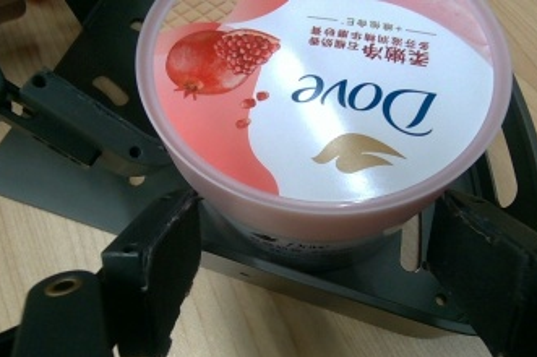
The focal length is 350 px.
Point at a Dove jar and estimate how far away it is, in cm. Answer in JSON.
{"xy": [325, 101], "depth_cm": 8.6}
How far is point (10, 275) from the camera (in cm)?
14.3
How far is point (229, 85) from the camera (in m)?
0.088
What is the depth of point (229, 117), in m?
0.085
